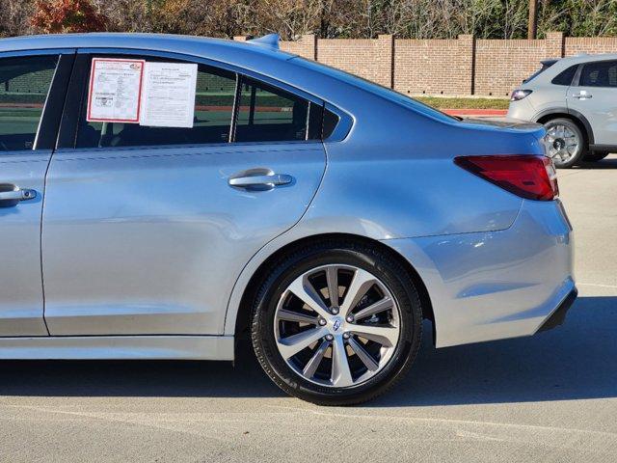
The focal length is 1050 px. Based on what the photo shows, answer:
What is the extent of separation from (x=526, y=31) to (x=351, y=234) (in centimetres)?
4566

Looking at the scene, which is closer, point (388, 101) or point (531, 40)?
point (388, 101)

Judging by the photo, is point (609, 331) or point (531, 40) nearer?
point (609, 331)

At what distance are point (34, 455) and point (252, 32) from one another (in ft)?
159

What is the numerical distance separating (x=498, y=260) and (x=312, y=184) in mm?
921

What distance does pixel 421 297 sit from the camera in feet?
16.1

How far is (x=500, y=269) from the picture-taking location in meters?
4.82

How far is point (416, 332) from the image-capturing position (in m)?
4.84

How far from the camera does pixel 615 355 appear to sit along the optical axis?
19.3 ft

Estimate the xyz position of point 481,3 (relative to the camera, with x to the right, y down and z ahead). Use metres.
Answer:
(7.88, -10.39, 47.97)

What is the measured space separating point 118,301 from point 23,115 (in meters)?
1.02

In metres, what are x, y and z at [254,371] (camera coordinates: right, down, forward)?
(-0.28, 0.74, 5.54)

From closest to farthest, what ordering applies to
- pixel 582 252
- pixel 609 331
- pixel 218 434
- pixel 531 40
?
pixel 218 434 → pixel 609 331 → pixel 582 252 → pixel 531 40

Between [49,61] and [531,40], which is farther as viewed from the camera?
[531,40]

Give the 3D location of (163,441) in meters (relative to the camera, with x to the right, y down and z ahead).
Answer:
(-0.62, 0.90, 4.50)

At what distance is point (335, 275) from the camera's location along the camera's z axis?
15.8 feet

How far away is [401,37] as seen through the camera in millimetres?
50406

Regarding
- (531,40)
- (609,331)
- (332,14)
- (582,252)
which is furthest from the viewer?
(332,14)

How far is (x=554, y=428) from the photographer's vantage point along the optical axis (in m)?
4.67

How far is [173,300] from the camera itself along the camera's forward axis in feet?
15.8

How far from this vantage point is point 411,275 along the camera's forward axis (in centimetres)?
487

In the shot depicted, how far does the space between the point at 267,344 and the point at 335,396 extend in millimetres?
395

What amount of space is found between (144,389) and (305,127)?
1557 mm
